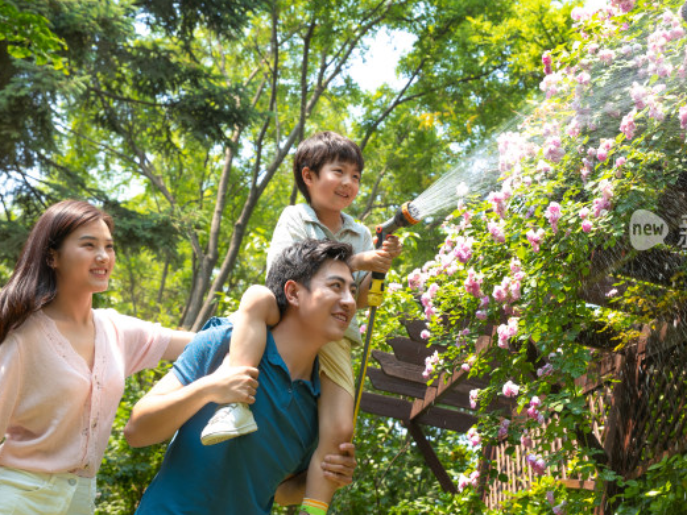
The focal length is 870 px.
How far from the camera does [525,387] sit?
404 centimetres

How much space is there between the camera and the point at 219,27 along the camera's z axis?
12.1 m

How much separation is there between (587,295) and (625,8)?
1.37 m

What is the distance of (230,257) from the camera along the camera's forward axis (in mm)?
12725

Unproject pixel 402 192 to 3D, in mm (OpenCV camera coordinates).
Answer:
(1130, -1228, 16494)

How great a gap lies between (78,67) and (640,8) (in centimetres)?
830

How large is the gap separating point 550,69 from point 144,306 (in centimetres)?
2136

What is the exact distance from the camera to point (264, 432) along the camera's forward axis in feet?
6.64

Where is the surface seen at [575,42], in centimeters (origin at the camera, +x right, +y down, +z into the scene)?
(98, -91, 360)

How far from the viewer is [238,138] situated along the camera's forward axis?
49.9 ft

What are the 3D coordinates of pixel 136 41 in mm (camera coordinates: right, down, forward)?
(-2835, -2971, 12059)

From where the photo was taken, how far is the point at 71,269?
224cm

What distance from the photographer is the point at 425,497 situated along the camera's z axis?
23.9 feet

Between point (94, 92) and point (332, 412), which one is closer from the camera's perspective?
point (332, 412)

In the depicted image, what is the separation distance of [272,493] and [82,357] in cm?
59

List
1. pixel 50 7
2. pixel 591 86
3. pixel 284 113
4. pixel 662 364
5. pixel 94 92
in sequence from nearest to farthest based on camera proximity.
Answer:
pixel 591 86, pixel 662 364, pixel 50 7, pixel 94 92, pixel 284 113

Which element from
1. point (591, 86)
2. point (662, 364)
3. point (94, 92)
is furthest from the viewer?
point (94, 92)

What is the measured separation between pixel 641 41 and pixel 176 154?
1078 cm

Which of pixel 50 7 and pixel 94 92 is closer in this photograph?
pixel 50 7

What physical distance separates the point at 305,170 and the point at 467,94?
12271mm

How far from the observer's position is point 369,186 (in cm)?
1841

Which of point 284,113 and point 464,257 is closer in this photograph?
point 464,257

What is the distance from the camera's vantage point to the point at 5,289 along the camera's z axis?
219 centimetres
